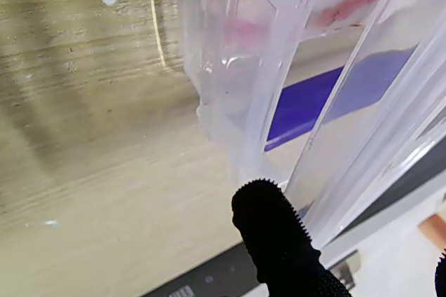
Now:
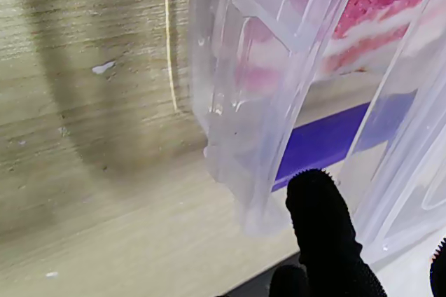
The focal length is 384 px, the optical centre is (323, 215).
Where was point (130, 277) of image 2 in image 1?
[127, 230]
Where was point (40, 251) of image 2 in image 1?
[41, 196]
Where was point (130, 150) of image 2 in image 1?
[134, 93]
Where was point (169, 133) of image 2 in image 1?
[174, 77]
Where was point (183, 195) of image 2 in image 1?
[183, 146]
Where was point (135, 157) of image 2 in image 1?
[139, 101]
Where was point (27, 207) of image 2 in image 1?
[30, 148]
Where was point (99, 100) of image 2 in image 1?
[107, 35]
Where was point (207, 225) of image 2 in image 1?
[204, 180]
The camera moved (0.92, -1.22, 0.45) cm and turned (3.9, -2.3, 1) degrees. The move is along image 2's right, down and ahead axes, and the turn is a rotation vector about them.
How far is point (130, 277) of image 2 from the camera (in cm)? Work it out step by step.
Match in image 1: (127, 230)
Lens distortion: small
Without the rotation = (127, 230) rotated by (-3.9, 2.3, -1) degrees = (146, 259)
Disparity in y = 259 - 277 = -18 px
Pixels from centre = 259 - 215 = 44 px
Depth = (focal length × move down - pixels from centre × move ahead) / disparity = (384 × (-1.22) - 44 × 0.45) / (-18) = (-468.48 - 19.8) / (-18) = -488.28 / (-18) = 27.1 cm
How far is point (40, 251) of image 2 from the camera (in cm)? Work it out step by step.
Match in image 1: (41, 196)
Lens distortion: small
Without the rotation = (41, 196) rotated by (-3.9, 2.3, -1) degrees = (64, 227)
Disparity in x = 64 - 40 = 24 px
Pixels from centre = 64 - 323 = -259 px
Depth = (focal length × move right - pixels from centre × move ahead) / disparity = (384 × 0.92 - (-259) × 0.45) / 24 = (353.28 - (-116.55)) / 24 = 469.83 / 24 = 19.6 cm
